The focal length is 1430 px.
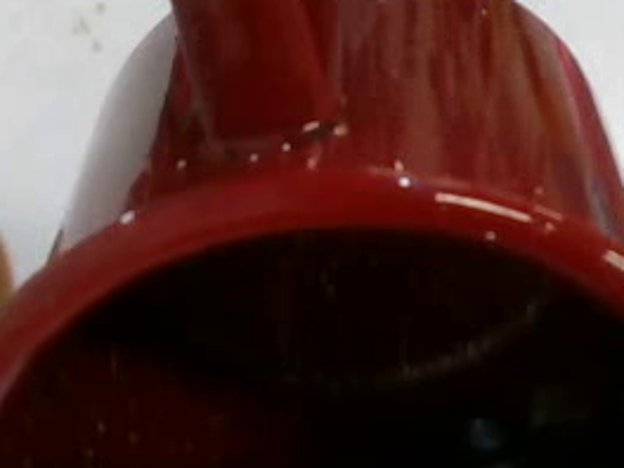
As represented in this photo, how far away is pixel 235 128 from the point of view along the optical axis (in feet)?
0.442

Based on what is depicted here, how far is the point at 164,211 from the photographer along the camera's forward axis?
12.9 cm

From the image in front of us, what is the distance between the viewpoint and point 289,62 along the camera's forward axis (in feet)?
0.437

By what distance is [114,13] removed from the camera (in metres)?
0.505

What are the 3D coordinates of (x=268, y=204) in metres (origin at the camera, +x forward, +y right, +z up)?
(0.127, -0.004, 0.003)

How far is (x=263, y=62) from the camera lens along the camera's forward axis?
0.133m

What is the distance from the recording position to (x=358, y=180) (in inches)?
5.05

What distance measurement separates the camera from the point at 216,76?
5.26 inches

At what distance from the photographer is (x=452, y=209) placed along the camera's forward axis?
0.128 m

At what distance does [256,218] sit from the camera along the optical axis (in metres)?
0.127
